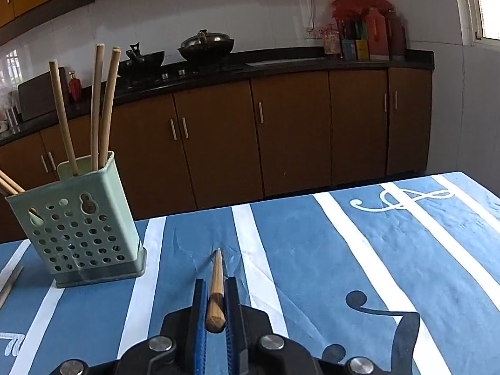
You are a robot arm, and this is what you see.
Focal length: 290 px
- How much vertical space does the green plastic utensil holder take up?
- 5 inches
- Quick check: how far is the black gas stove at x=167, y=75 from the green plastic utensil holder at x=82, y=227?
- 54 inches
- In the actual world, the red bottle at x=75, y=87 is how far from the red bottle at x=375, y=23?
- 76 inches
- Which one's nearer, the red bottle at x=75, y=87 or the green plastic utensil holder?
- the green plastic utensil holder
